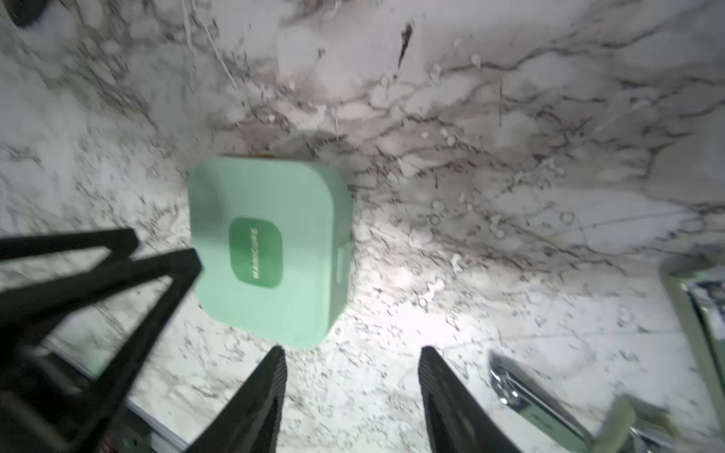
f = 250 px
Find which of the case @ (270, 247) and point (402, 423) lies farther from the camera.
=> point (402, 423)
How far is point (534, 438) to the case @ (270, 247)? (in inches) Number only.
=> 7.0
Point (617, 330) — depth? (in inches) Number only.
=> 4.8
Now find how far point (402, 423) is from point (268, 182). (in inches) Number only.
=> 6.6
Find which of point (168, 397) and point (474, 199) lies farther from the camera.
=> point (168, 397)
